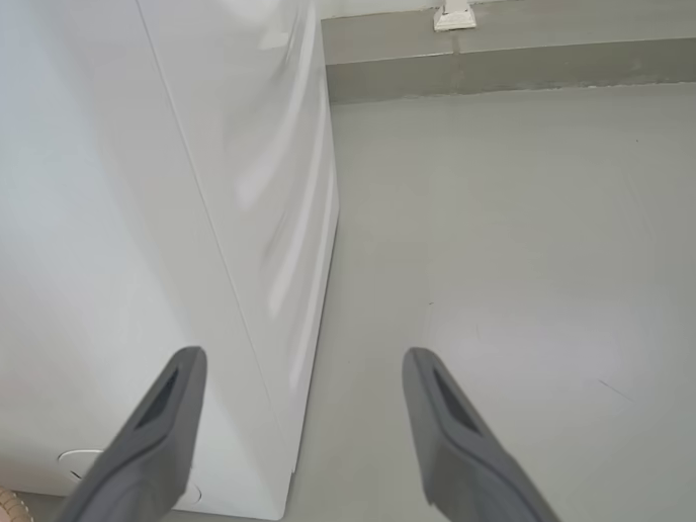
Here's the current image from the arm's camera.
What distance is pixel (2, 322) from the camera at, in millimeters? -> 224 mm
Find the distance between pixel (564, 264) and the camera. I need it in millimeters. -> 635 mm
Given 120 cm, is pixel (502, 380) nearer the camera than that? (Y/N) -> Y
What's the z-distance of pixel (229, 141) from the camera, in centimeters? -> 27.2 cm
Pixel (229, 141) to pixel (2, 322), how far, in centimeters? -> 14.9 cm
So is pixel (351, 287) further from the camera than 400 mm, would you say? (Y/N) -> Y
